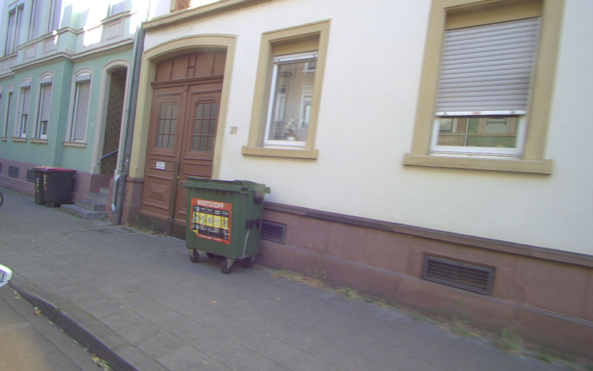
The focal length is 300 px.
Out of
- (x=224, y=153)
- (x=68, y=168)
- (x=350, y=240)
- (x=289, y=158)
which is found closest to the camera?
(x=350, y=240)

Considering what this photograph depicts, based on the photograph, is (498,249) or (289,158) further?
(289,158)

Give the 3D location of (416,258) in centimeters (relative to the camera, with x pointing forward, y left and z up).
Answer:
(385, -150, -78)

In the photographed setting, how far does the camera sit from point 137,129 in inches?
289

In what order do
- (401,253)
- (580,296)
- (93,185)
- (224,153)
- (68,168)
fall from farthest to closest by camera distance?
(68,168)
(93,185)
(224,153)
(401,253)
(580,296)

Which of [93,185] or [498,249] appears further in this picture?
[93,185]

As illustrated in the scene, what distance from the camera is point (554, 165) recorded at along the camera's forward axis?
3.19m

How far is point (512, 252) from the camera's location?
3319mm

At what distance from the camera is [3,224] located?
19.8 ft

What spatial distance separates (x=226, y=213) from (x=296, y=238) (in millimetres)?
1159

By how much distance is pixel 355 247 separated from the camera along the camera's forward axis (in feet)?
14.1

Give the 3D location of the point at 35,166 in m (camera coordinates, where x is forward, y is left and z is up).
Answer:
(10.09, 8.70, 0.86)

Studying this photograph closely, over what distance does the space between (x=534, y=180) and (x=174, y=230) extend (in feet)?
20.8

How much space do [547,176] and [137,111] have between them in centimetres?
789

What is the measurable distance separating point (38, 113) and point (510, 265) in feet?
44.8

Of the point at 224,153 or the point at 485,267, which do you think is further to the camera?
the point at 224,153

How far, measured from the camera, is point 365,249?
4200 mm

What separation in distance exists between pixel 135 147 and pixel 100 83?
109 inches

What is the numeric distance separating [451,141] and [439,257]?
1662mm

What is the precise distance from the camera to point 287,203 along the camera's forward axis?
5001mm

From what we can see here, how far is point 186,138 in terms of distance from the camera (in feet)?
22.0

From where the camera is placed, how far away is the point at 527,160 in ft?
11.0

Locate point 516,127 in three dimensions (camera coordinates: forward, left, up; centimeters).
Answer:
(403, -289, 84)
